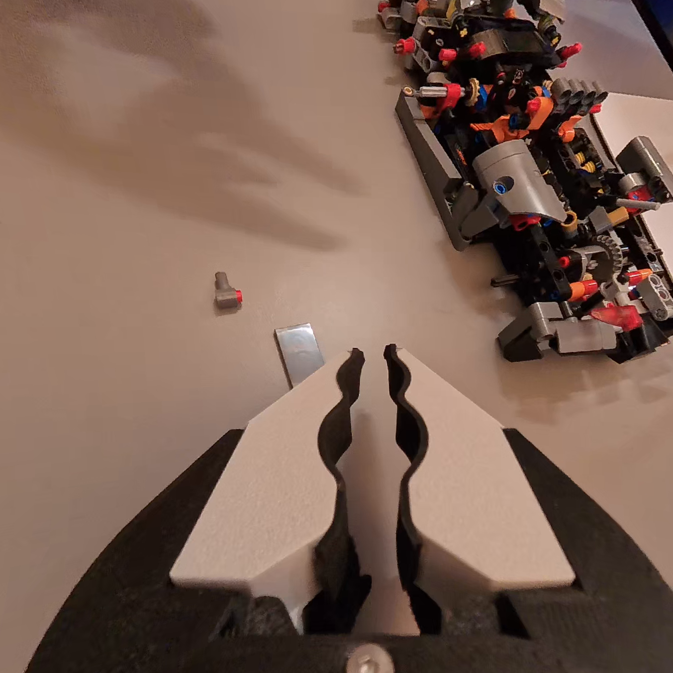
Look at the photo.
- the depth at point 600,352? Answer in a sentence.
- The z-distance from the camera to point 600,352 is 18.9 cm.
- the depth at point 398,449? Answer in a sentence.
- The z-distance from the camera to point 398,449 is 16.5 cm.
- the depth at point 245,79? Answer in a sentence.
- The z-distance from the camera to point 245,79 is 24.4 cm.
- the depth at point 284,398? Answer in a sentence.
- The z-distance from the camera to point 284,398 is 10.5 cm.
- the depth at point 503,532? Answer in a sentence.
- The z-distance from the camera to point 503,532 is 6.4 cm.
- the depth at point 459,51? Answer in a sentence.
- The z-distance from the camera to point 459,51 is 23.2 cm.
